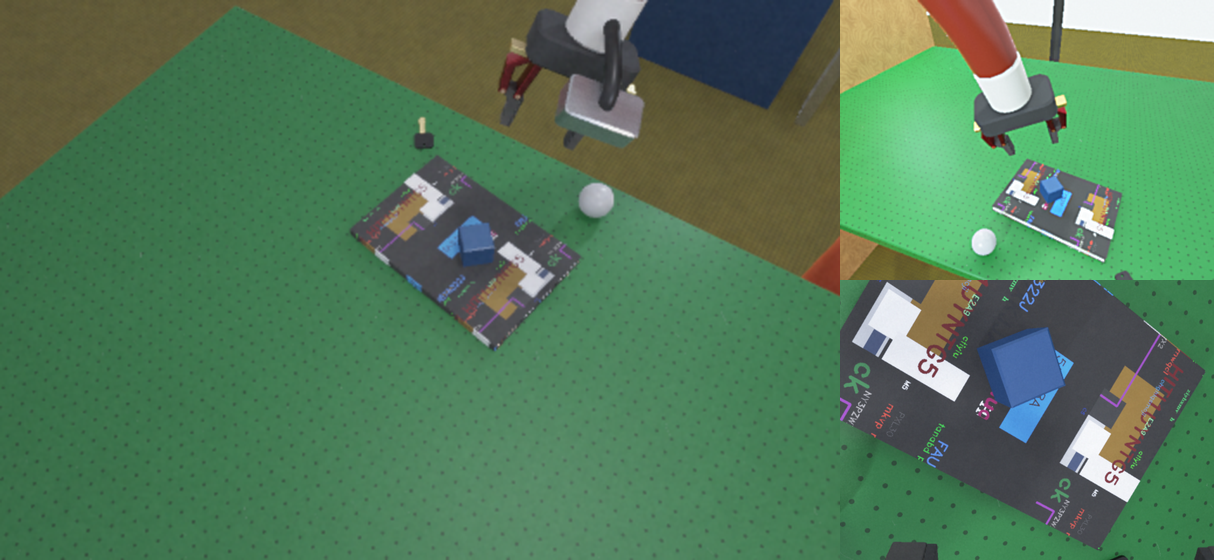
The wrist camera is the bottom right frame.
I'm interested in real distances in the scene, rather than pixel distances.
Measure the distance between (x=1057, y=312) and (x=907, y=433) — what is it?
125 mm

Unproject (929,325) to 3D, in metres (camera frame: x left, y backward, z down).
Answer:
(0.059, -0.248, -0.057)

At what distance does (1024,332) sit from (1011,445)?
7.6cm

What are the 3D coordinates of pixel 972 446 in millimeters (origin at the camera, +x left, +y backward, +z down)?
(36, -272, 18)

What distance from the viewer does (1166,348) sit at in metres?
0.31

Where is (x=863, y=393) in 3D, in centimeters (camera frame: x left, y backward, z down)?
(9.8, -24.1, -1.6)

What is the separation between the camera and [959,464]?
0.889ft

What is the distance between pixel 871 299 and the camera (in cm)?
23.4

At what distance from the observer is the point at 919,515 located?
0.28 m

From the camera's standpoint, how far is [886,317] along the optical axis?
0.24m

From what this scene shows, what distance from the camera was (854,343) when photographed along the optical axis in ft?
0.77

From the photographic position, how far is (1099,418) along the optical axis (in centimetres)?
30.3

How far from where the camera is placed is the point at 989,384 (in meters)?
0.27

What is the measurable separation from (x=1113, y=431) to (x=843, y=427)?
7.36 inches

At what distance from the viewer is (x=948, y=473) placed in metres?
0.27
